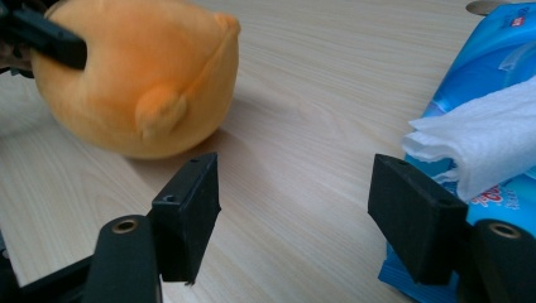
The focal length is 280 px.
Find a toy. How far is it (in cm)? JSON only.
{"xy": [139, 76], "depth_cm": 16.9}
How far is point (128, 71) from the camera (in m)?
0.168
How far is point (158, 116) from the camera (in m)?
0.168
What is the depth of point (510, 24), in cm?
17.3
